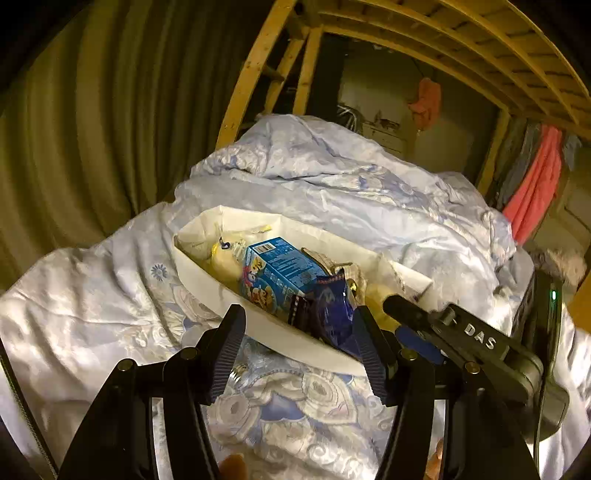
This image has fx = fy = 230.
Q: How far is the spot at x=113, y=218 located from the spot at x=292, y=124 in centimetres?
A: 91.6 centimetres.
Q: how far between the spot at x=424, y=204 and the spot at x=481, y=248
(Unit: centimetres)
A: 22.5 centimetres.
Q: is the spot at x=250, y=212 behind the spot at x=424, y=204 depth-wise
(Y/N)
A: N.
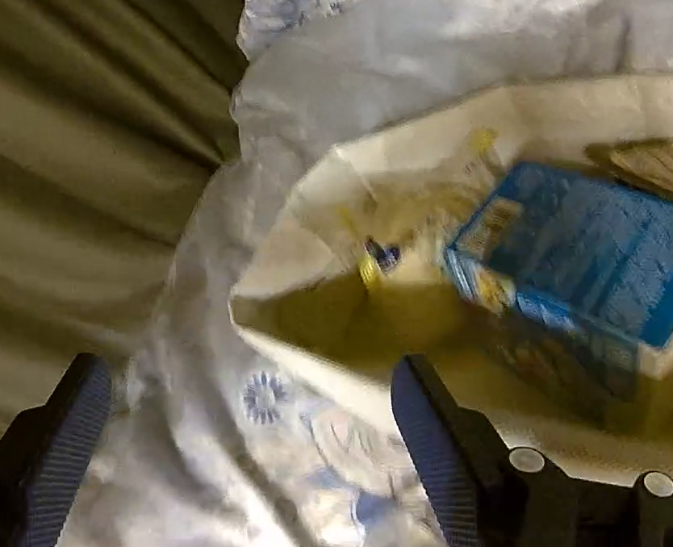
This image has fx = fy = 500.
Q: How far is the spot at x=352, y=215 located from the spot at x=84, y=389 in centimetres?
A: 19.0 centimetres.
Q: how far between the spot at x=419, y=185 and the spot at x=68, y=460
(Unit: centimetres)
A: 20.9 centimetres.
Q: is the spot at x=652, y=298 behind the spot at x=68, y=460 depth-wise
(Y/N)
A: Y.
